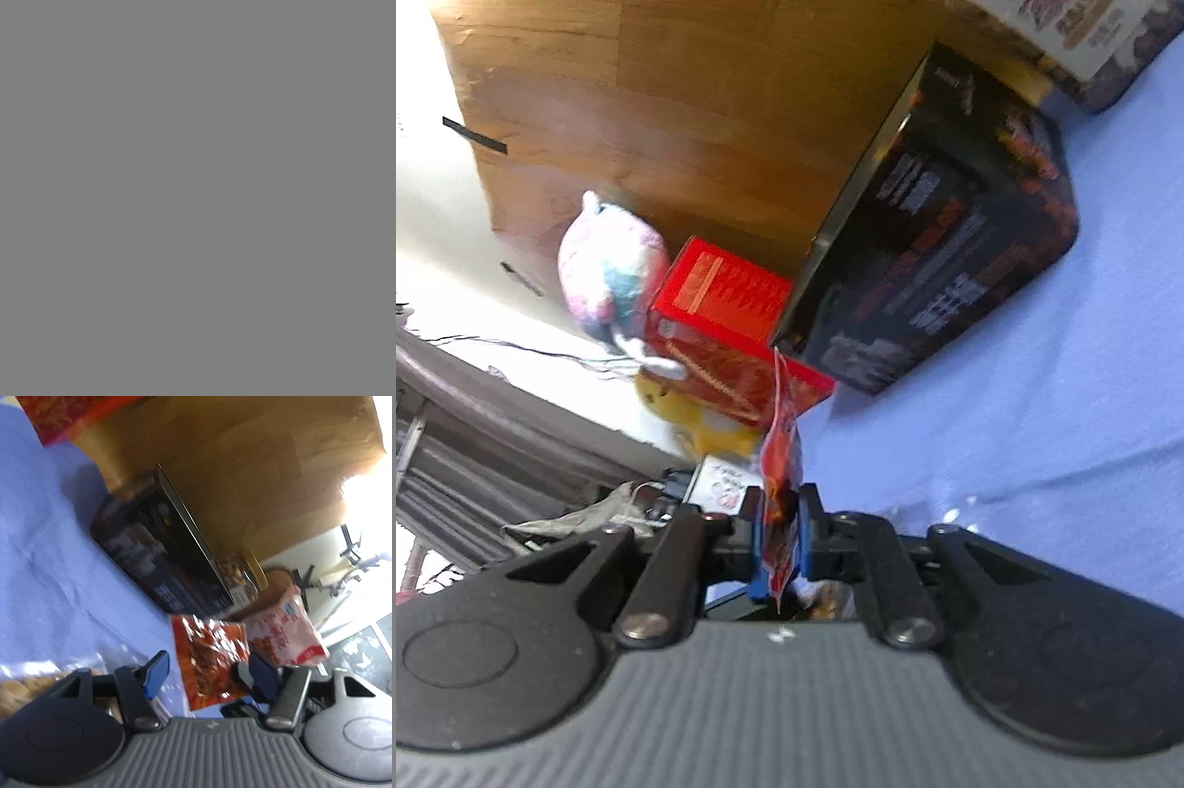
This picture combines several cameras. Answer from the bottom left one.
Pick the nearer of the wooden panel @ 237,472 and point 312,768.
Answer:
point 312,768
So how far away from us is point 388,542 in this picture, in centimetres?
Answer:
41.5 cm
How far apart, point to point, are the wooden panel @ 237,472 and the large black box @ 153,558, in centimetres?
Answer:
23.2 cm
distance camera the wooden lid @ 255,570
Answer in centimetres.
Answer:
40.6 cm
Hey, which is nearer the camera, the large black box @ 153,558 or point 390,524?
Answer:
the large black box @ 153,558
